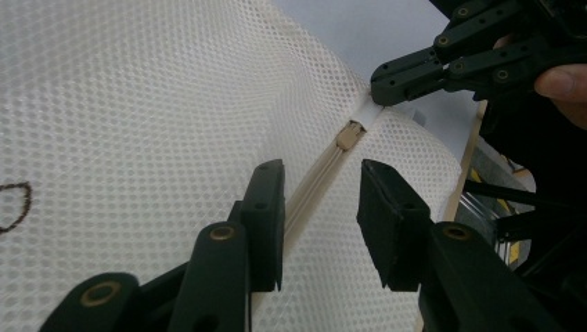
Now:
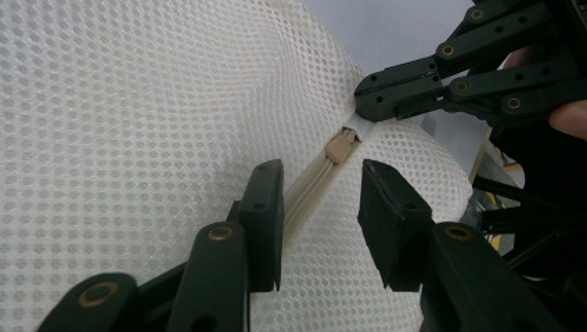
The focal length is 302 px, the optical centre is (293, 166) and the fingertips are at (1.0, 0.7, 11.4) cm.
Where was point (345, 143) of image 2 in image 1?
[352, 134]
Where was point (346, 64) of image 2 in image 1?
[348, 73]
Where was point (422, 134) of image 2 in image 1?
[415, 125]
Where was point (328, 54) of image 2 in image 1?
[333, 66]
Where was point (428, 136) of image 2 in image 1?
[420, 126]
